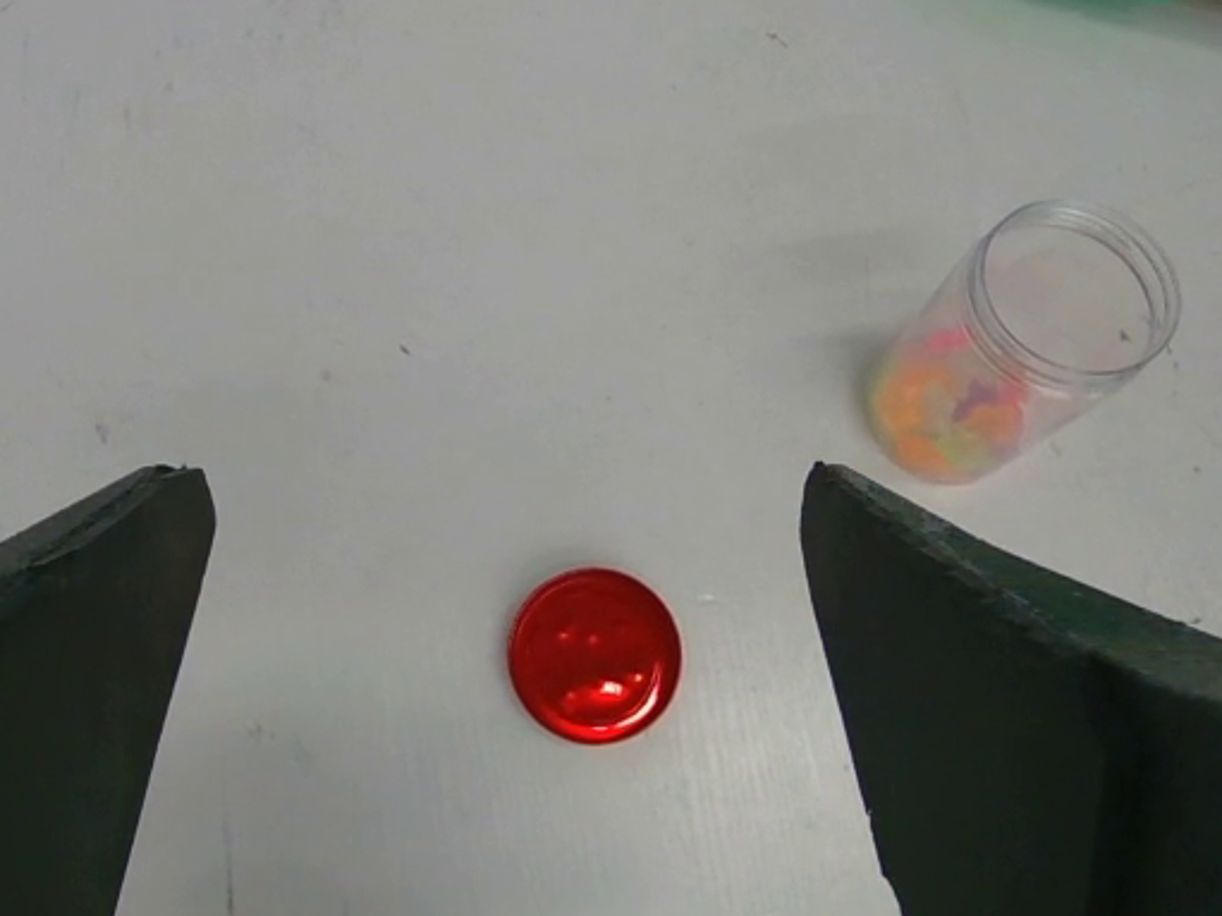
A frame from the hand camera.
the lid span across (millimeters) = 64
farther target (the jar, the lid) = lid
